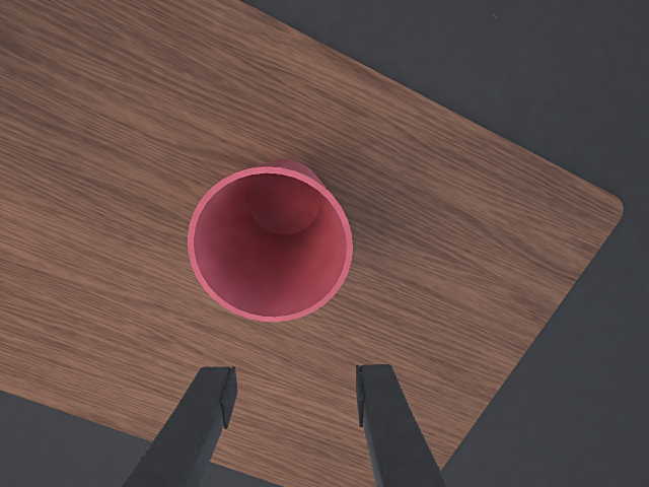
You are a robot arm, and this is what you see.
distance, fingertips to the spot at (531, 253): 27 centimetres
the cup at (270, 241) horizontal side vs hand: Left
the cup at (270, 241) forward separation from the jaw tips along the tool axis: 18 centimetres
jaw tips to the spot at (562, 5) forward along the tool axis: 21 centimetres
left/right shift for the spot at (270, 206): Left: 3 centimetres
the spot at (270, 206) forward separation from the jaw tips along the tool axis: 20 centimetres
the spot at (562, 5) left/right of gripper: Right
